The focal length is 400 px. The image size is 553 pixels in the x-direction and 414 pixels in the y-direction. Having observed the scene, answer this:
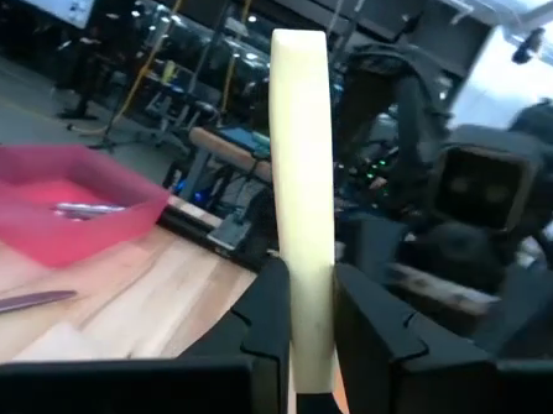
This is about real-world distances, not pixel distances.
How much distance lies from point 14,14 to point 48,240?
4959mm

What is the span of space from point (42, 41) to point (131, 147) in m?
1.616

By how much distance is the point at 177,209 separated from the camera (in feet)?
2.463

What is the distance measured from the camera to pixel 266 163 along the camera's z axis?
194.4 centimetres

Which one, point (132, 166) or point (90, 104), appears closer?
point (132, 166)

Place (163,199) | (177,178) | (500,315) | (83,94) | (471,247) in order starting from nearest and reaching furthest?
(500,315) < (471,247) < (163,199) < (177,178) < (83,94)

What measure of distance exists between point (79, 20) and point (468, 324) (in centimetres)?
475.6

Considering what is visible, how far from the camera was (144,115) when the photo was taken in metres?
4.367

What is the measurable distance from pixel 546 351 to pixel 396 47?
14.69 inches

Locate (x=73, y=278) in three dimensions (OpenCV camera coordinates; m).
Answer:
(-0.226, 0.080, 0.443)

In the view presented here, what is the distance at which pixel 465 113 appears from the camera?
4221 mm

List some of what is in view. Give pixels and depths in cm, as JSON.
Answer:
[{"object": "yellow-handled utensil", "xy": [301, 171], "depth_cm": 10.2}]

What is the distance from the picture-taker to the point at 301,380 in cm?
9.7

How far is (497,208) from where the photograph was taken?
209 mm

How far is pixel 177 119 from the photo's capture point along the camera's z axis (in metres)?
4.179

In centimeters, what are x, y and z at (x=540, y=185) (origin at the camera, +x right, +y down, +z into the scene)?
(13.1, -1.0, 19.8)

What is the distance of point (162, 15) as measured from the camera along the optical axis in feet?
12.968

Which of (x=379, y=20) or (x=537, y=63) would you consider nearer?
(x=537, y=63)
